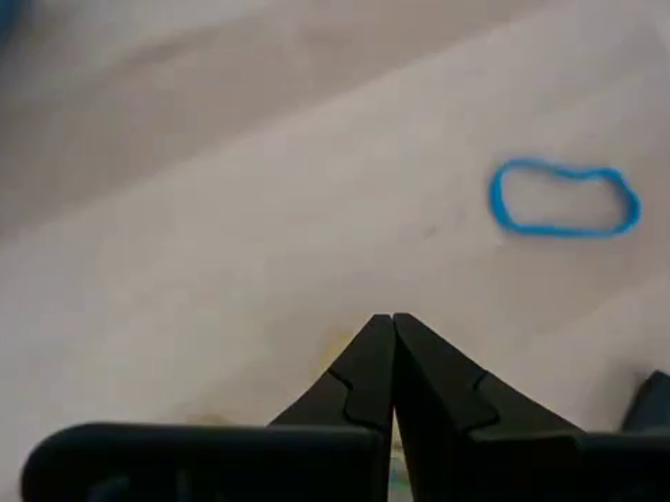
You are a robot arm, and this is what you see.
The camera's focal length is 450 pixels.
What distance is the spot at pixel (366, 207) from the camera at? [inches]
8.0

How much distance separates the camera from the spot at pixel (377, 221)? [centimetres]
20.3

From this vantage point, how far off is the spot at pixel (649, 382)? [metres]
0.200

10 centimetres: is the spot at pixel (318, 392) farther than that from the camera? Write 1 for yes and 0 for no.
0

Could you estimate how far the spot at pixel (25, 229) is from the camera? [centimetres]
18.8

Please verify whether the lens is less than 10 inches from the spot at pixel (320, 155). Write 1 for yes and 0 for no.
1

